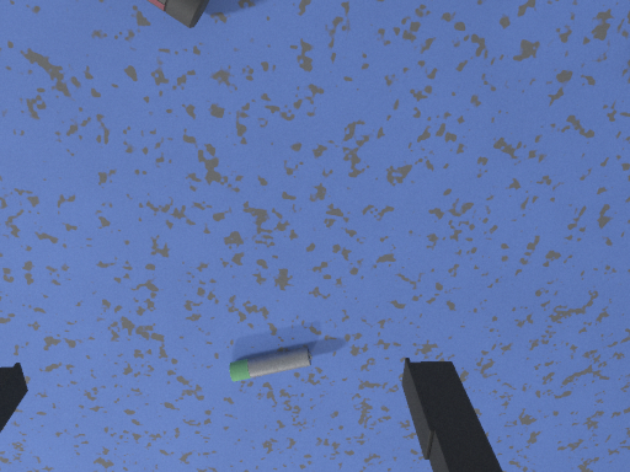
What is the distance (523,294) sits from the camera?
0.871 feet

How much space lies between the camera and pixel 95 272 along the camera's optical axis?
242mm

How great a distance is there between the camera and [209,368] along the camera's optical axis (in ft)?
0.902

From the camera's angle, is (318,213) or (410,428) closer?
(318,213)

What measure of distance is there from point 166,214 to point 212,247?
2.7cm

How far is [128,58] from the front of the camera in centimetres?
19.7

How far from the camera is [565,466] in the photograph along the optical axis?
1.104 ft

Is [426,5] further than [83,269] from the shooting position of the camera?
No

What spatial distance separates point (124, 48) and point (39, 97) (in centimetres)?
4.2

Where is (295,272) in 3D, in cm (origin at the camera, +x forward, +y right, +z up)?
(24.9, -1.0, -1.9)

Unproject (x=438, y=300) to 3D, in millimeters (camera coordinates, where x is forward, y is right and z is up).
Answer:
(264, 67, -35)

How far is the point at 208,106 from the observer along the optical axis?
0.208 metres

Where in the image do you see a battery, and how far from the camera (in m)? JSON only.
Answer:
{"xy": [270, 364], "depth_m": 0.265}

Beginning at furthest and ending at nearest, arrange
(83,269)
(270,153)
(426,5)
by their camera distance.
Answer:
(83,269) → (270,153) → (426,5)

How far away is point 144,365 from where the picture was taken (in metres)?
0.271

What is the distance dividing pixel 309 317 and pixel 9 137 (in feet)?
0.536

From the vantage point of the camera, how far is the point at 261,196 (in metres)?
0.229

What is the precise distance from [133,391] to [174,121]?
16.1 cm
